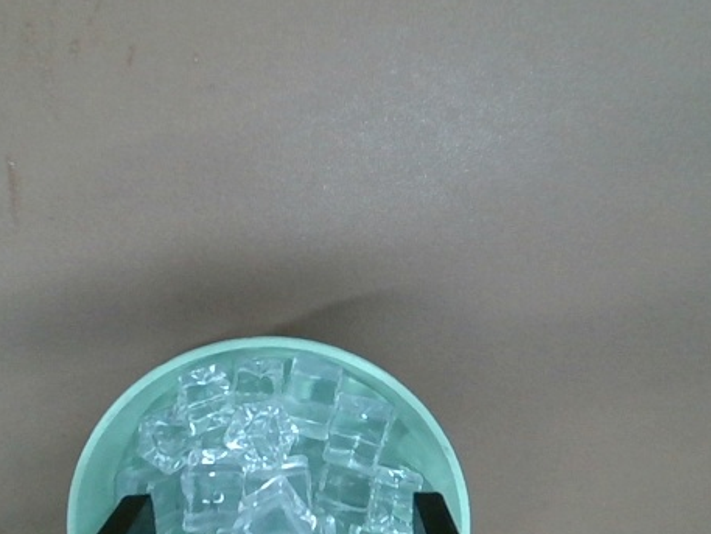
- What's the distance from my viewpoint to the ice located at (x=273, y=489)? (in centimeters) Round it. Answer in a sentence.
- It's 22 cm away.
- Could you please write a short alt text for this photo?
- A robot gripper's view of a round container holding clear cubes on a plain brownish-grey surface.
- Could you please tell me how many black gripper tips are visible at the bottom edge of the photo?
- Two gripper tips
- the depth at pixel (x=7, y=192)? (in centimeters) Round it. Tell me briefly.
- Maybe 23 cm.
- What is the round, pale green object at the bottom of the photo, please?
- A bowl or similar container
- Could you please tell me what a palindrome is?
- A palindrome is a word or phrase that reads the same forwards and backwards, such as "level".
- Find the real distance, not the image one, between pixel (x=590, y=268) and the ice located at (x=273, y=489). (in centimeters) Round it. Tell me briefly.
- Approximately 15 cm.
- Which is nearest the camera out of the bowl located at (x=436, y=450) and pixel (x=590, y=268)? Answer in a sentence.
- The bowl located at (x=436, y=450) is nearer.
